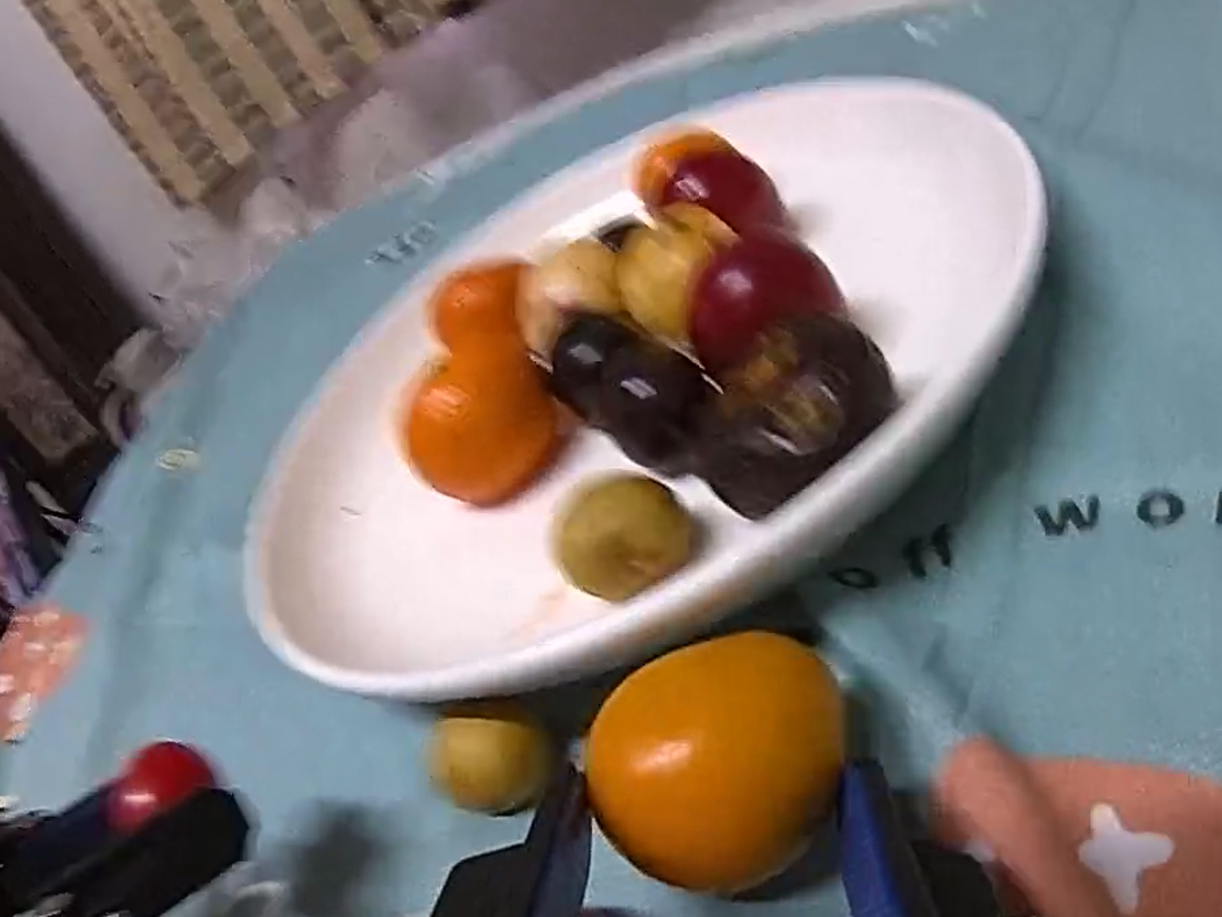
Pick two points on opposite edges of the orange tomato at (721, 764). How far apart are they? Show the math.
Real size ≈ 3.7 cm
Edge pixels: (680, 648), (764, 884)
Apparent size = √((764 - 680)² + (884 - 648)²) = 251 px
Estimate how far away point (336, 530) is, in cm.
25.5
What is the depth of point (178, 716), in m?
0.264
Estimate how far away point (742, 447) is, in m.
0.160
